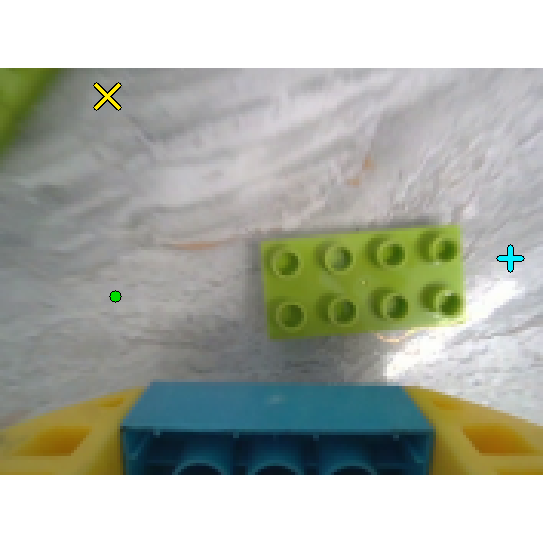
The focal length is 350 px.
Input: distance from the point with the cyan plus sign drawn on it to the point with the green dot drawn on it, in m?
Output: ~0.136 metres
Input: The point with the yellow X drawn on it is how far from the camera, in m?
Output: ~0.119 metres
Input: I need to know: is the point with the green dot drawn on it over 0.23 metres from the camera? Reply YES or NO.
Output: NO
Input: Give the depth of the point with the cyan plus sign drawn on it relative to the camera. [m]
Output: ~0.120 metres
